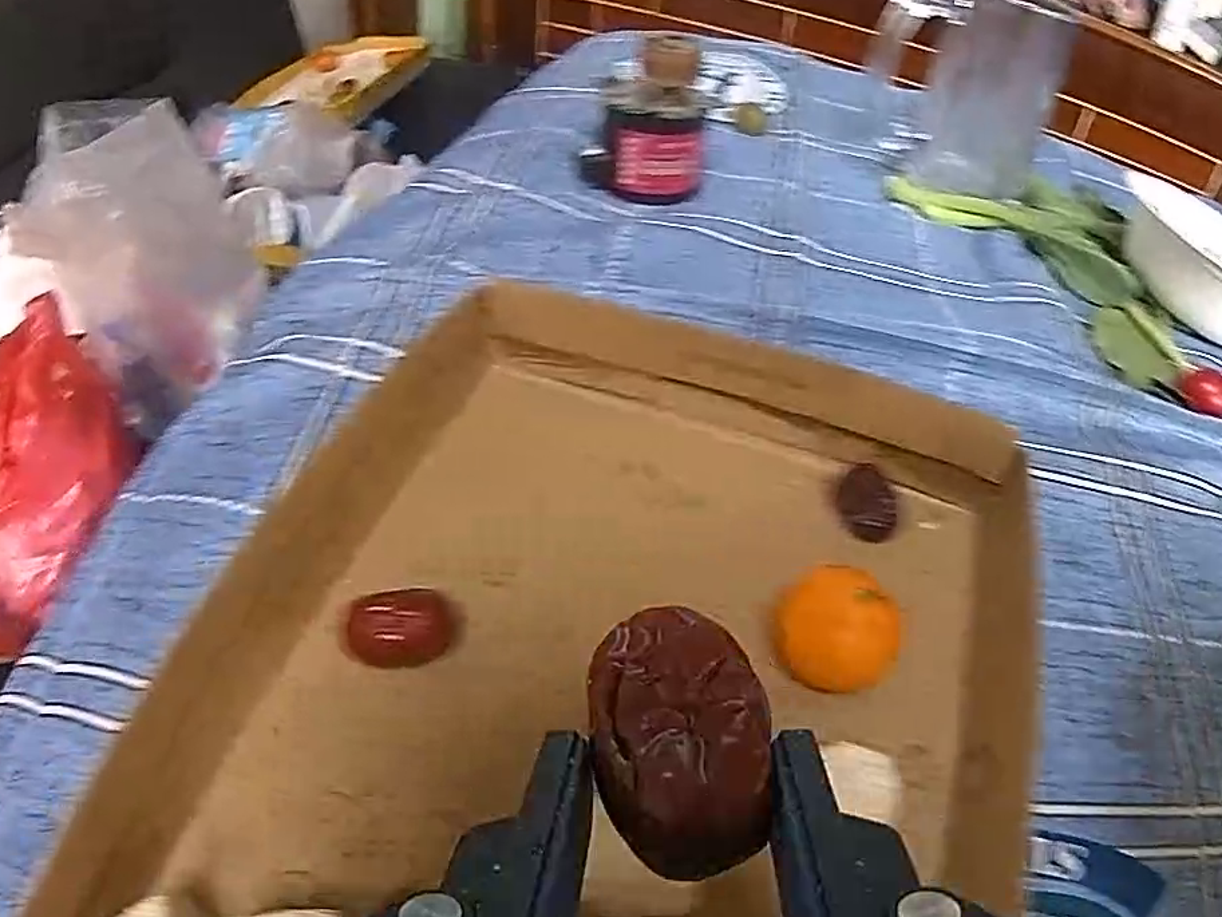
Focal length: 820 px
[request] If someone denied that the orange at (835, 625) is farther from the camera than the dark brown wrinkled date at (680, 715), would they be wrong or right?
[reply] Wrong
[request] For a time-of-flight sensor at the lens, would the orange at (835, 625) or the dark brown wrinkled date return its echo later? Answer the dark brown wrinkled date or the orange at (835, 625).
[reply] The orange
